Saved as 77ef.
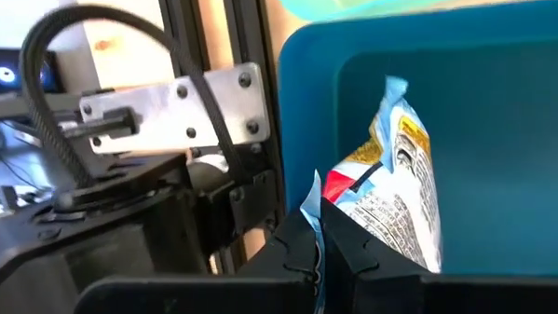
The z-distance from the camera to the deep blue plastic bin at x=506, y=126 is 0.159 m.
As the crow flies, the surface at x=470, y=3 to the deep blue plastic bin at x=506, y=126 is 0.068 m.
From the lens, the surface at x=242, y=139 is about 0.211 m away.
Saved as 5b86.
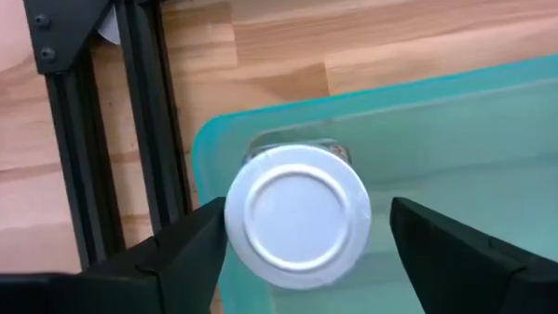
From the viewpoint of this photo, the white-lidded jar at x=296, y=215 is 0.091 m away.
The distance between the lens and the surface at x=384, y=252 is 0.195 m.
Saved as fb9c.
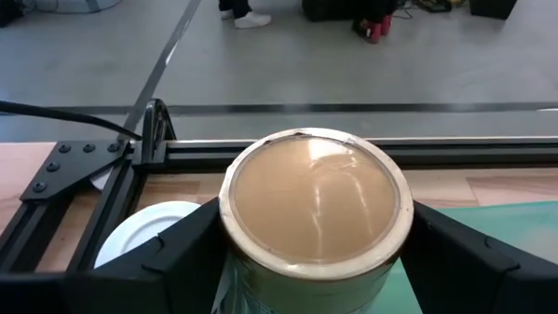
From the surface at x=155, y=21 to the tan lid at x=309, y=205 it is 2.599 m.
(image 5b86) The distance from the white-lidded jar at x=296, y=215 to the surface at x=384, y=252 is 0.130 m.
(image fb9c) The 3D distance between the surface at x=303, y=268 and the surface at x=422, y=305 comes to 0.039 m.
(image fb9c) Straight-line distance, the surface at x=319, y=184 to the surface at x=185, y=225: 0.041 m.
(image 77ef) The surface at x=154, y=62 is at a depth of 0.255 m.
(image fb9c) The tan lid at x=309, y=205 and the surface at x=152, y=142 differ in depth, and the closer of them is the tan lid at x=309, y=205.
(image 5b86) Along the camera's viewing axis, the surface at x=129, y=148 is 0.211 m out.
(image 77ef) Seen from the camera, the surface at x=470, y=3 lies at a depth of 0.153 m.
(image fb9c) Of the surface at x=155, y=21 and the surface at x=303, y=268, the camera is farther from the surface at x=155, y=21.
